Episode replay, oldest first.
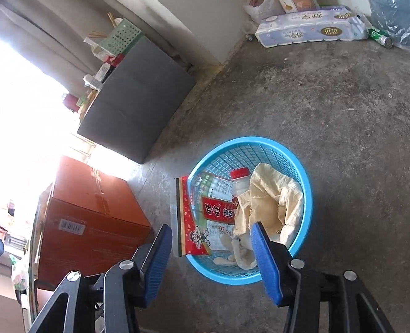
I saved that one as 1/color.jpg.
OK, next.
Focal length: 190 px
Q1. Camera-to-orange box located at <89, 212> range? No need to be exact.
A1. About 55 centimetres

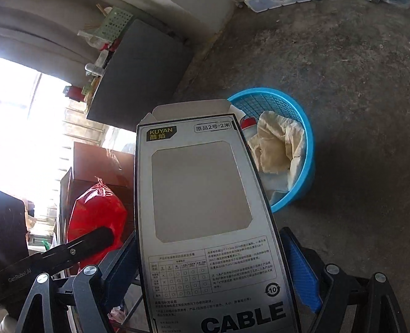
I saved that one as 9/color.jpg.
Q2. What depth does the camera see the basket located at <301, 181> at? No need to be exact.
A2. About 25 centimetres

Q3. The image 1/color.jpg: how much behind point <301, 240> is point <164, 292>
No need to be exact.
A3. About 36 centimetres

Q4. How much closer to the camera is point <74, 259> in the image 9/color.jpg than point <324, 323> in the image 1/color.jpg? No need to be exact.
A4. 14 centimetres

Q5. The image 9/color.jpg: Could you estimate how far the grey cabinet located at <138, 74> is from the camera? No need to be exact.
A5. About 82 centimetres

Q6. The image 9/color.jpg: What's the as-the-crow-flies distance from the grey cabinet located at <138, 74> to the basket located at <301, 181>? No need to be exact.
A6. About 88 centimetres

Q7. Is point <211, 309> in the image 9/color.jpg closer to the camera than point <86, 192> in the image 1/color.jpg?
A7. Yes

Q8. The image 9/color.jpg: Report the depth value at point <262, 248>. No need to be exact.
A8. About 9 centimetres

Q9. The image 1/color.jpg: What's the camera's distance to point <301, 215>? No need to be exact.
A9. About 23 centimetres

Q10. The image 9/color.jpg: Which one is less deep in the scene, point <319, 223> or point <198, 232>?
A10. Point <198, 232>

